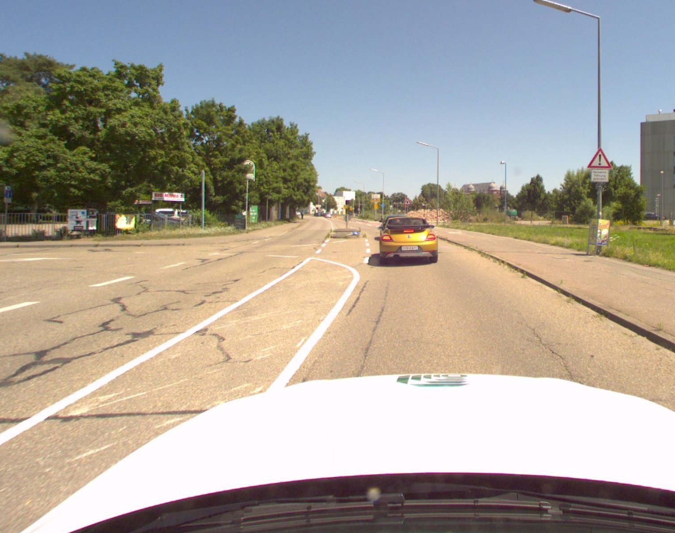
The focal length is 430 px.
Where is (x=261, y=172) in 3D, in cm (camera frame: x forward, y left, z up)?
(4211, 677, 883)

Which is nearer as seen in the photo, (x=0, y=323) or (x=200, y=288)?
(x=0, y=323)

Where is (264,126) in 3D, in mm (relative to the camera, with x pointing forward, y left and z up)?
(55928, 8832, 17574)

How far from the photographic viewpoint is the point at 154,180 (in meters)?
27.7

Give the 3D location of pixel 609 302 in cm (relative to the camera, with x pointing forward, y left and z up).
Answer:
(628, -431, -61)

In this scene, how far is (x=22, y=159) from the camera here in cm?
2259

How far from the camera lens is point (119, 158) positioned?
24.0 m

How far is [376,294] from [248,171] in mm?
27210

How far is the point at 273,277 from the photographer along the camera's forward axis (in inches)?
451

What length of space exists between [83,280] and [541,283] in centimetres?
1089

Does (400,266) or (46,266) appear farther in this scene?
(46,266)

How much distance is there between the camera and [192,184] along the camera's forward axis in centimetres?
3566

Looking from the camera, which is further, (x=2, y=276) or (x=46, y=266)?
(x=46, y=266)

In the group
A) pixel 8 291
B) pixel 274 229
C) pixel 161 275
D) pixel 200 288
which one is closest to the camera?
pixel 200 288

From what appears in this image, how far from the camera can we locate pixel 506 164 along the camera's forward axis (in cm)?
4472

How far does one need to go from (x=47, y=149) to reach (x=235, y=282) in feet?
56.5

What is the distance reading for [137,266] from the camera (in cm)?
1477

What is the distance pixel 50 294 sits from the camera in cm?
1048

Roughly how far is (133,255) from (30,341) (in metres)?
12.5

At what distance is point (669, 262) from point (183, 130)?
2512 centimetres

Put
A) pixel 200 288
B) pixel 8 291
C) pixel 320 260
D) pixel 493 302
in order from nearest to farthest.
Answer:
pixel 493 302
pixel 200 288
pixel 8 291
pixel 320 260

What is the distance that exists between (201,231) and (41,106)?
32.5ft

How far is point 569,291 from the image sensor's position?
23.6ft
